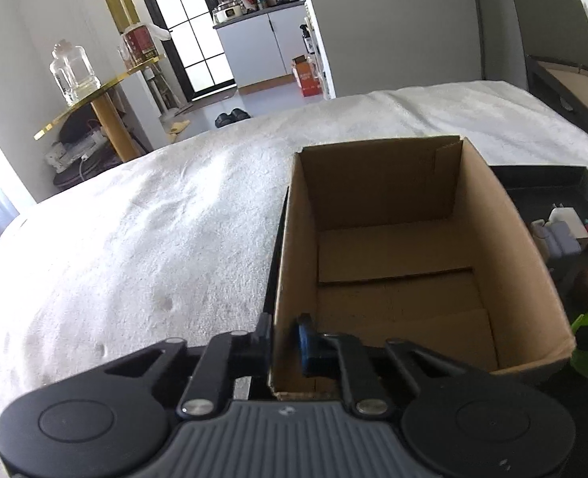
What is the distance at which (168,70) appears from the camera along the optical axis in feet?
8.454

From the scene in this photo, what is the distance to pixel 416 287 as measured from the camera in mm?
219

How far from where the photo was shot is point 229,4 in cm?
192.7

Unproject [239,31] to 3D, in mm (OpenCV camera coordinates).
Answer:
(-451, -1785, 2052)

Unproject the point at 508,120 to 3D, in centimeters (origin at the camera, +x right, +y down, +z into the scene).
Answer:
(38.2, -21.1, 39.1)

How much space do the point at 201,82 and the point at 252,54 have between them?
853 mm

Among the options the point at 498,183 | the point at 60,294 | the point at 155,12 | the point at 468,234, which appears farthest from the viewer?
the point at 155,12

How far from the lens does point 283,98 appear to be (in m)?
2.097

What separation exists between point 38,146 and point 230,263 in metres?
1.599

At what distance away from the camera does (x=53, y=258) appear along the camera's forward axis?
0.461 metres

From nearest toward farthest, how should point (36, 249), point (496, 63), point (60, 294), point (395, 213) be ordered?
1. point (395, 213)
2. point (60, 294)
3. point (36, 249)
4. point (496, 63)

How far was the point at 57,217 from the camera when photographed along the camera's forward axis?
2.024ft

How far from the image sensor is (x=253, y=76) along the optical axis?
238.0cm

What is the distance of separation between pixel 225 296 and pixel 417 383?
23.2 centimetres

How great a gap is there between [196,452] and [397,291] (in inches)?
8.11

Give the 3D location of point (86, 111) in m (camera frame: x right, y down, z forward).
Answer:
(-1.094, -0.689, 1.181)

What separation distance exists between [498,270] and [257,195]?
314 mm

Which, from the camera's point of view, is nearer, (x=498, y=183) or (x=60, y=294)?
(x=498, y=183)

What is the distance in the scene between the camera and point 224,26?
2005mm

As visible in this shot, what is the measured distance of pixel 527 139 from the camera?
345 millimetres

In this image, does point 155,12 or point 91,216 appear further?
point 155,12

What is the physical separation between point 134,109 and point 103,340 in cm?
156.3

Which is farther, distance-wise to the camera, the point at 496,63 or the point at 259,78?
the point at 259,78
